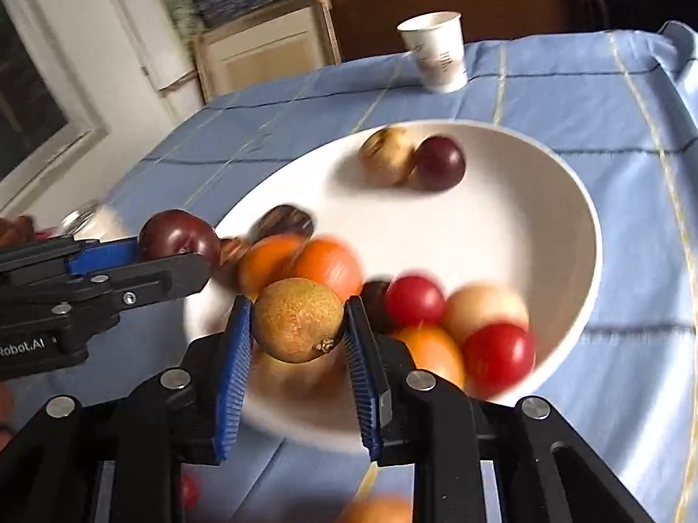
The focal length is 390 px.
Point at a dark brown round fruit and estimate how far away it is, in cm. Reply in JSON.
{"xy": [438, 157], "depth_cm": 26.0}
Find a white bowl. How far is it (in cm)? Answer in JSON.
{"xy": [522, 225], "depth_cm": 21.8}
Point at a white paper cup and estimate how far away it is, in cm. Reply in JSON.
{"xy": [435, 41], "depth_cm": 37.4}
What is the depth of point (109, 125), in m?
1.351
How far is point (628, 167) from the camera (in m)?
0.213
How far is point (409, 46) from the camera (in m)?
0.406
